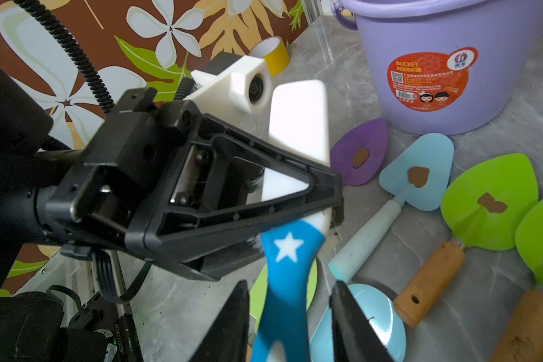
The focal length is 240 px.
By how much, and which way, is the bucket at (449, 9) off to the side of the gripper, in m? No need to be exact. right: 0.12 meters
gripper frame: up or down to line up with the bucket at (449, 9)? up
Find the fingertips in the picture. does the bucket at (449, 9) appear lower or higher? higher
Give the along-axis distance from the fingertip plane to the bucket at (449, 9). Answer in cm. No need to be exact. 14 centimeters
